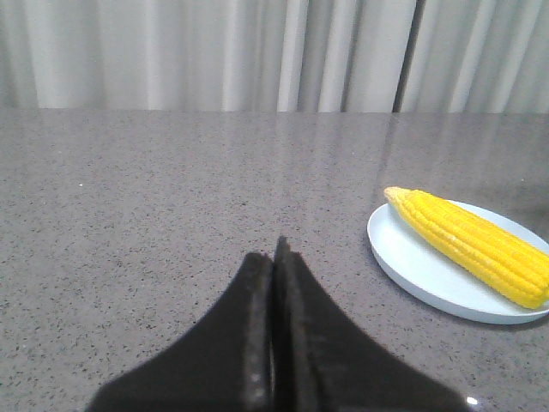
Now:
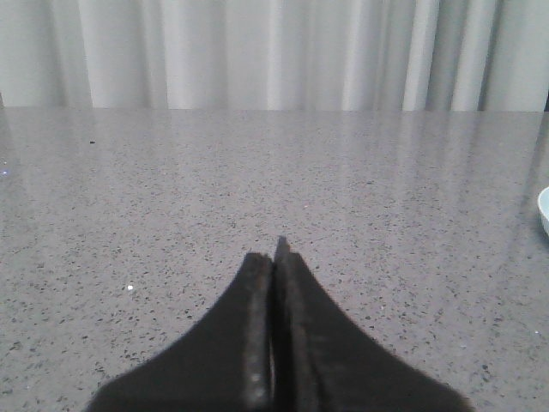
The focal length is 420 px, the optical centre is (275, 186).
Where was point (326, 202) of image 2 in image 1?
[205, 229]
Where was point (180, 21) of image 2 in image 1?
[46, 18]
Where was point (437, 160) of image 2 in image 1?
[301, 173]
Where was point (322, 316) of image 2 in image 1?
on the gripper
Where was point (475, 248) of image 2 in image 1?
[321, 269]
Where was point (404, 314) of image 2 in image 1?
hidden
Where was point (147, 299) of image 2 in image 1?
[42, 357]
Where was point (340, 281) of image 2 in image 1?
hidden
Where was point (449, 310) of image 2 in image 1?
hidden
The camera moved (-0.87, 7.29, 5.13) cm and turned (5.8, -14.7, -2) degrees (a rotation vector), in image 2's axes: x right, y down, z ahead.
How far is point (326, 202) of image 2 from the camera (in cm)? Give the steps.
Match in image 1: (205, 229)
Lens distortion: small
Without the rotation = (205, 229) rotated by (-5.8, 14.7, 2) degrees = (311, 272)
Shift in y = 272 − 202 = 70 px
Pixels from centre = 272 − 186 = 86 px
Depth = (focal length × move down − pixels from centre × move ahead) / shift = (420 × 7.29 − 86 × 5.13) / 70 = (3061.8 − 441.18) / 70 = 2620.62 / 70 = 37.4 cm
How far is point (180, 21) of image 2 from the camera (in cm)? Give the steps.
Match in image 1: (46, 18)
Lens distortion: small
Without the rotation = (46, 18) rotated by (-5.8, 14.7, 2) degrees = (180, 74)
Shift in y = 74 − 21 = 53 px
Pixels from centre = 74 − 186 = -112 px
Depth = (focal length × move down − pixels from centre × move ahead) / shift = (420 × 7.29 − (-112) × 5.13) / 53 = (3061.8 − (-574.56)) / 53 = 3636.36 / 53 = 68.6 cm
